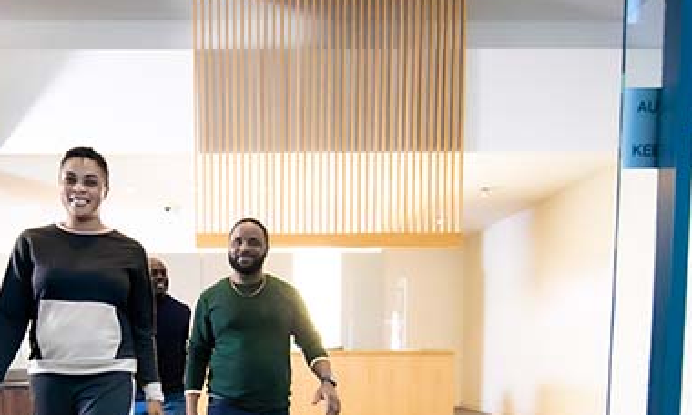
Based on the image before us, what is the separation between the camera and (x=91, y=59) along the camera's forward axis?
407 centimetres

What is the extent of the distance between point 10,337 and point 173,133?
289 centimetres

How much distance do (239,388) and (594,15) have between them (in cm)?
536

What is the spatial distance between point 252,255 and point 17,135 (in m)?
2.90

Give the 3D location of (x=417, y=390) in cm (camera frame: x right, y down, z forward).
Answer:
(57, 164, 500)

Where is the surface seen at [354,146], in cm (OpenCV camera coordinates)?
(1, -49, 471)

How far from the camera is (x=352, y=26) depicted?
4.80 meters

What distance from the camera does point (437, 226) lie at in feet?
15.9

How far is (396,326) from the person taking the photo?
6.84 meters

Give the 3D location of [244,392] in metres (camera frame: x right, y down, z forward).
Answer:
(-0.40, 0.72, 2.05)

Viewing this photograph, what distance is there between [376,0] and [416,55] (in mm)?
568

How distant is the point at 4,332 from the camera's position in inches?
62.2

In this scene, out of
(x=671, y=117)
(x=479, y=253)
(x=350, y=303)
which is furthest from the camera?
(x=479, y=253)

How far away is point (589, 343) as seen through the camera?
651cm

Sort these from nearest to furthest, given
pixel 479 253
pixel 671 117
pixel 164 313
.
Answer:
pixel 671 117 < pixel 164 313 < pixel 479 253

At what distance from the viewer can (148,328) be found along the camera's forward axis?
1.72m

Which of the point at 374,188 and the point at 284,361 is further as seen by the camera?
the point at 374,188

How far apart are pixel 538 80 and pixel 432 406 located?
2852mm

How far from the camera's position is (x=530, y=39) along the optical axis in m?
5.97

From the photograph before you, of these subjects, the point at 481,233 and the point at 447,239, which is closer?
the point at 447,239

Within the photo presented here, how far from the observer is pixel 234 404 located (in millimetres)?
2042

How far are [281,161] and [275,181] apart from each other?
0.56 ft
